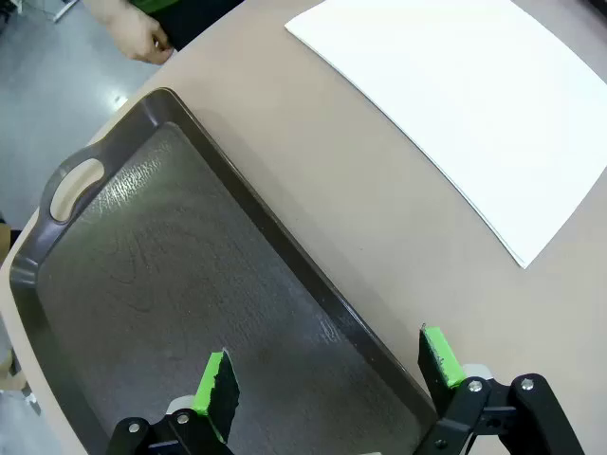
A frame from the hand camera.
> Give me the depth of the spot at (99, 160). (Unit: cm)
29.2 centimeters
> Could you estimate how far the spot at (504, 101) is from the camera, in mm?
239 millimeters
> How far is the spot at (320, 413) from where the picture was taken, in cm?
22.4 centimeters
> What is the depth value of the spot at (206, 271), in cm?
25.5 centimeters
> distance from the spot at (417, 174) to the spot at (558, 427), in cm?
20.4 centimeters
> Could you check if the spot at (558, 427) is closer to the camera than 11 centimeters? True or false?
True
